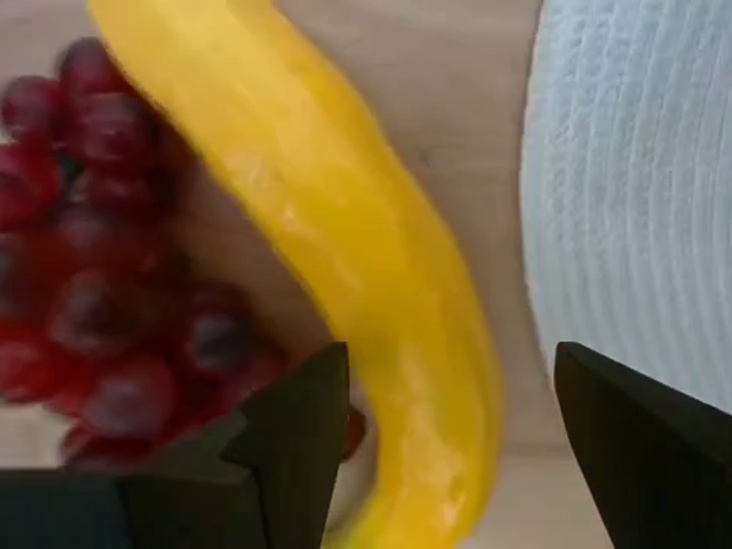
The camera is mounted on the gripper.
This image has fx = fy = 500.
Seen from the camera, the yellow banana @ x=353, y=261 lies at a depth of ten centimetres.
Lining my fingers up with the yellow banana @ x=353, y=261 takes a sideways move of two centimetres left.
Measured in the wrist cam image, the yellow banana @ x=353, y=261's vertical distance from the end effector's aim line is two centimetres up.
